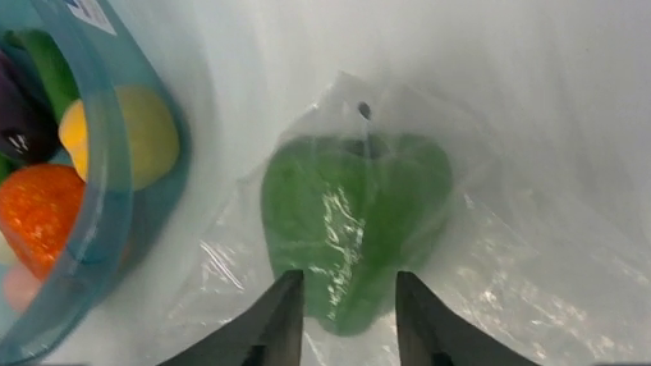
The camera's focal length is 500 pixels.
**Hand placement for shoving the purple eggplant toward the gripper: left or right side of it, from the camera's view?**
Left.

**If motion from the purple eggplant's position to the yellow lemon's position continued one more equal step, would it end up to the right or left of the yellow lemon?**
Right.

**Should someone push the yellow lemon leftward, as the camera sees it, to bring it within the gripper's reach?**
No.

